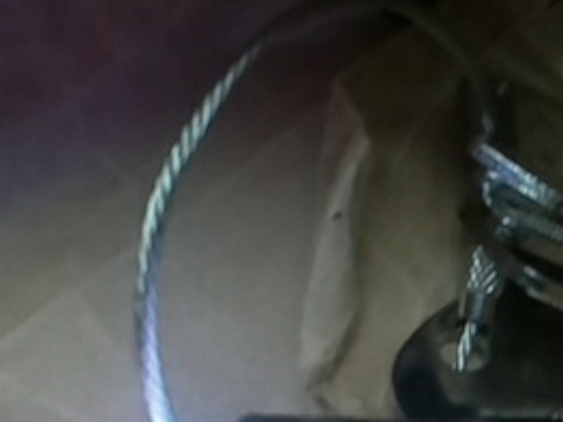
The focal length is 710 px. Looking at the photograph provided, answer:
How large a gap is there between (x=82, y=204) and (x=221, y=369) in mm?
28

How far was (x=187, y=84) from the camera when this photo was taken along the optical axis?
0.099m

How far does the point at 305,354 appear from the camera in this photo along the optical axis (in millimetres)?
85

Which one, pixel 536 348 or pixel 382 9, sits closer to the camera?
pixel 536 348

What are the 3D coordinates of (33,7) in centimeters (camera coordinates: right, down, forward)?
(-3.1, -2.6, 8.6)

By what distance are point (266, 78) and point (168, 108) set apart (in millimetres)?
15

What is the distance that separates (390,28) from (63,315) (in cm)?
6.1

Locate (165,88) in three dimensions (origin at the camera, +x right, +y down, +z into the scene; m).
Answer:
(-0.016, -0.017, 0.097)

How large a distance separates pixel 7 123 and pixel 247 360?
0.043 metres

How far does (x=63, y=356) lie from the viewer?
0.082m

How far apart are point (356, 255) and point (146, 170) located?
0.097 feet

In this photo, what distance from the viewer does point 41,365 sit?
0.268ft

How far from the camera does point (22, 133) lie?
89 mm

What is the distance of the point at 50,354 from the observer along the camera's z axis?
8.2 centimetres

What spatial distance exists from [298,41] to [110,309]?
0.154ft

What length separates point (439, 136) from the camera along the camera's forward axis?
95 mm

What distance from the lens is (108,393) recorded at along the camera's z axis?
0.266 ft

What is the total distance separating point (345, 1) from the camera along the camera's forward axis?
0.344 feet

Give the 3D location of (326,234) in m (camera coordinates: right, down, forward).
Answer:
(0.006, 0.003, 0.091)
